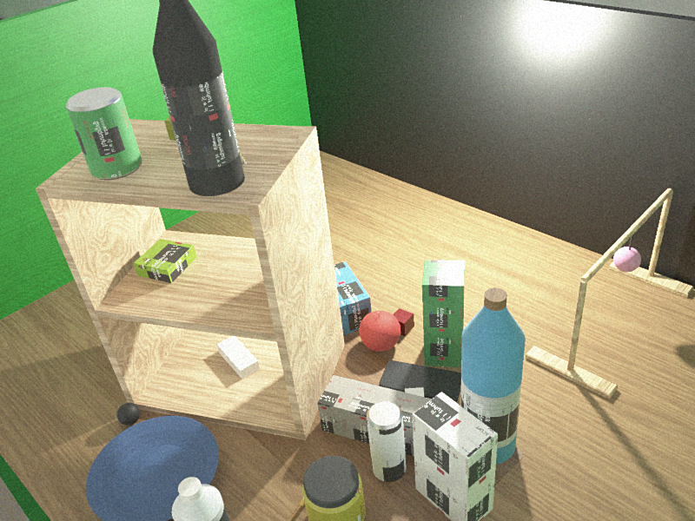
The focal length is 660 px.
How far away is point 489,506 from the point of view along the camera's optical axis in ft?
3.139

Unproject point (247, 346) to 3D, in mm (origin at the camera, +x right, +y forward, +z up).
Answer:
(-196, 1281, -167)

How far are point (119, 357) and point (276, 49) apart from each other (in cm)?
96.3

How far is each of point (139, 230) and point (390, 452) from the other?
572 millimetres

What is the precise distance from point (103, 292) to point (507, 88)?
0.905 meters

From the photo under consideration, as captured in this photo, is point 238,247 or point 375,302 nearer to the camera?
point 238,247

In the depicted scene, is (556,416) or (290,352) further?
(556,416)

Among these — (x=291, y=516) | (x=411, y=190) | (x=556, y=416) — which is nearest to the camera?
(x=291, y=516)

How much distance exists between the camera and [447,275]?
1115 millimetres

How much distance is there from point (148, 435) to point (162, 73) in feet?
2.104

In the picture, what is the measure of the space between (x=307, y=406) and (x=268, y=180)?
1.353ft

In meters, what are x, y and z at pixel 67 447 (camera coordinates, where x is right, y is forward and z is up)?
(-0.486, 1.138, -0.325)

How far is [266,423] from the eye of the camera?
1122 mm

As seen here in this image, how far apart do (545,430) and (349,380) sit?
1.083 feet

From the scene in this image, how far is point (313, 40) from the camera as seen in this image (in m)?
1.741

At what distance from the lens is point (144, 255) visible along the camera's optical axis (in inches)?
43.96

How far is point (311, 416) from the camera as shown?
1.121 metres

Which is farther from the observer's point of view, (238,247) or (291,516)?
(238,247)

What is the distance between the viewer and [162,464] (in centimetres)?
108.5

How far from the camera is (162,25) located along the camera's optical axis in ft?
2.454

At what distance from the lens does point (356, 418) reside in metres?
1.058

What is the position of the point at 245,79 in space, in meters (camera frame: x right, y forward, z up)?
(-0.263, 1.692, 0.467)

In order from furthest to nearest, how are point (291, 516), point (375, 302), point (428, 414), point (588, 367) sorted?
1. point (375, 302)
2. point (588, 367)
3. point (291, 516)
4. point (428, 414)
